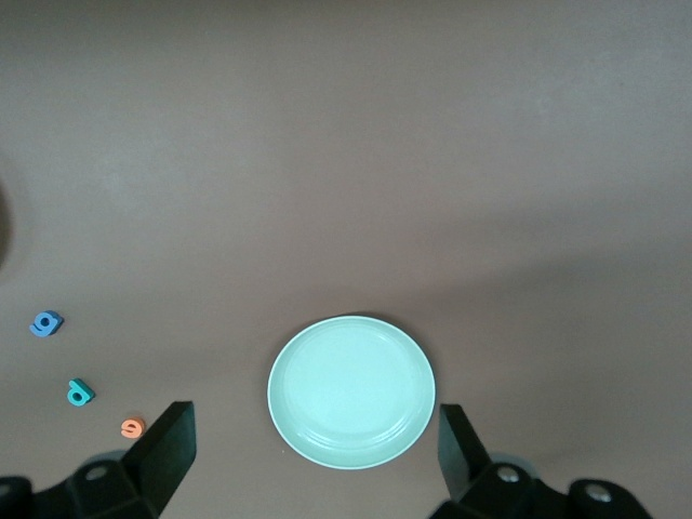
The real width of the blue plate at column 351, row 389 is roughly 19.7 centimetres.
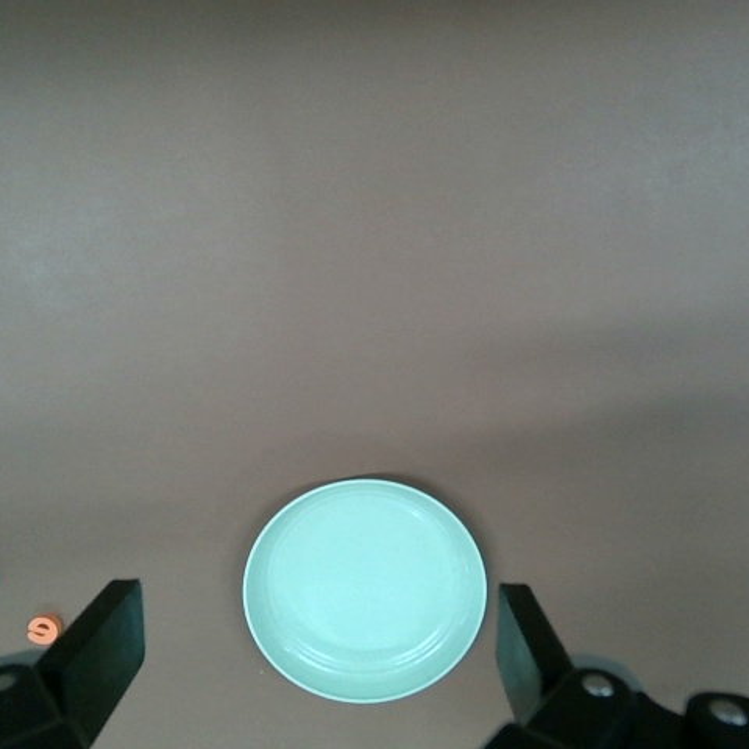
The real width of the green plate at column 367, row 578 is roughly 19.8 centimetres.
